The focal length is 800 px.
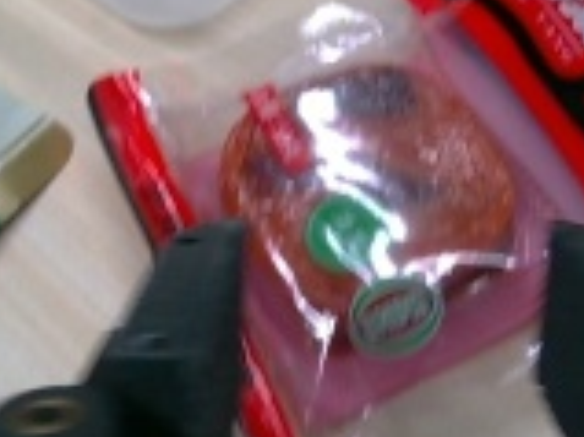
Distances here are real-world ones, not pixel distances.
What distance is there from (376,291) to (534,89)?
64 mm

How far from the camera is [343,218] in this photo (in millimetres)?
157

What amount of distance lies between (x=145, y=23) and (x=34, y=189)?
0.178ft

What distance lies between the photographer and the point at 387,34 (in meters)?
0.208

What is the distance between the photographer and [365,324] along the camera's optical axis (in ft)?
0.499

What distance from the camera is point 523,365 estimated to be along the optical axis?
0.534ft

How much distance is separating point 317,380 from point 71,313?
59 millimetres

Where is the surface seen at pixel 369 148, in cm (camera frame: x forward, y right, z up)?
(16.5, 1.6, 1.4)

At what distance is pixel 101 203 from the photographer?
19.3cm

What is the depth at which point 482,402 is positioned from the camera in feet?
0.522

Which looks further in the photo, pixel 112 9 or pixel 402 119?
pixel 112 9

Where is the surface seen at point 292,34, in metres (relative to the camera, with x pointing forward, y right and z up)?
(0.218, 0.000, 0.050)

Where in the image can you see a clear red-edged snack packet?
(372, 211)

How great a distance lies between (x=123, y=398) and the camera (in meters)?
0.073

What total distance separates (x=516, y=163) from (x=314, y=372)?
0.063 m

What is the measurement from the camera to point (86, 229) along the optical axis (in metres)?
0.189

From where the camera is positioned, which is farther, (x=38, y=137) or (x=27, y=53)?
(x=27, y=53)

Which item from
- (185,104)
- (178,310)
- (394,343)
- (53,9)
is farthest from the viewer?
(53,9)
